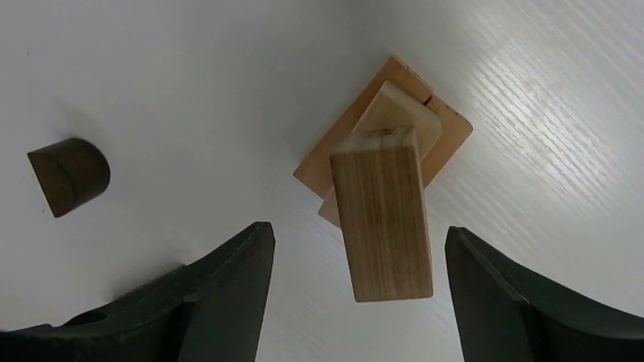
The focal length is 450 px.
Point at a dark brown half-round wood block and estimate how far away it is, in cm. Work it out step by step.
Location: (71, 167)
Edge pixels: (60, 141), (85, 201)
Size in pixels = √((85 - 60)² + (201 - 141)²) = 65 px
True size ≈ 3.3 cm
Depth = focal length · true size / size in pixels = 450 · 3.3 / 65 = 22.8 cm
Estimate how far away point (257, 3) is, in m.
0.208
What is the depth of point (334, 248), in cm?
24.5
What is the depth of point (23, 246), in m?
0.269
